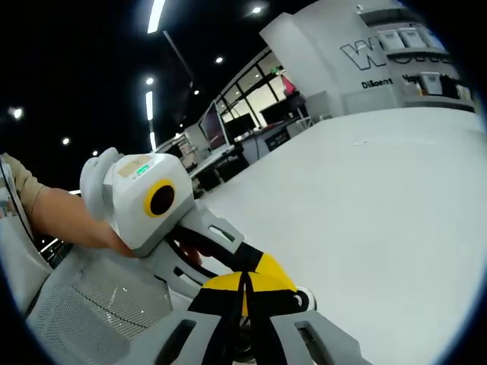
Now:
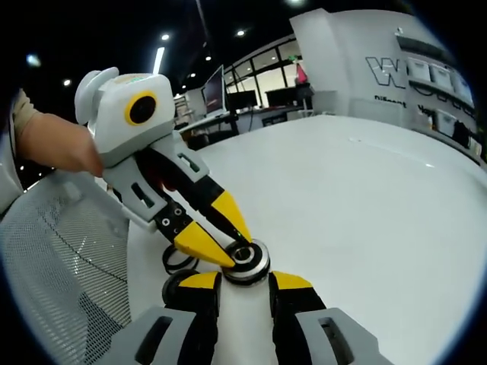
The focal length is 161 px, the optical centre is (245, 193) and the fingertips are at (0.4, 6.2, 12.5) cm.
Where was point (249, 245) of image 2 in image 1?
[296, 293]
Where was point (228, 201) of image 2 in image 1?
[270, 262]
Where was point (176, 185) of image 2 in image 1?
[213, 254]
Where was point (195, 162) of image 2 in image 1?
[227, 231]
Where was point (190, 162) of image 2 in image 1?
[222, 231]
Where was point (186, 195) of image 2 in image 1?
[227, 263]
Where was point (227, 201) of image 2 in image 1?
[269, 263]
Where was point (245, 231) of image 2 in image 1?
[289, 283]
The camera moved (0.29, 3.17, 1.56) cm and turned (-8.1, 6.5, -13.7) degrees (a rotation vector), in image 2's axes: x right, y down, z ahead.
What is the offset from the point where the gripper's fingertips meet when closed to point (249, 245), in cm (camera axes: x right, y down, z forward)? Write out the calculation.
Match in image 1: (296, 293)
Lens distortion: too large to triangulate
Depth ≈ 13.1 cm
Right of the camera ≈ 0.4 cm
Down from the camera ≈ 4.4 cm
Offset = (right, down, depth) - fingertips = (0.4, 4.4, 13.1) - (0.4, 6.2, 12.5) = (0.0, -1.8, 0.6) cm
Is that point where the fingertips would close? maybe
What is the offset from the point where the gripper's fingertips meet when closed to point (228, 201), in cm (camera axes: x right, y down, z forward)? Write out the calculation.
Match in image 1: (270, 262)
Lens distortion: too large to triangulate
Depth ≈ 13.3 cm
Right of the camera = (x - centre x) * depth / focal length = (228 - 245) * 13.3 / 161 = -1.4 cm
Down from the camera = (y - centre y) * depth / focal length = (201 - 193) * 13.3 / 161 = 0.7 cm
Offset = (right, down, depth) - fingertips = (-1.4, 0.7, 13.3) - (0.4, 6.2, 12.5) = (-1.8, -5.5, 0.8) cm
Is that point where the fingertips would close? no
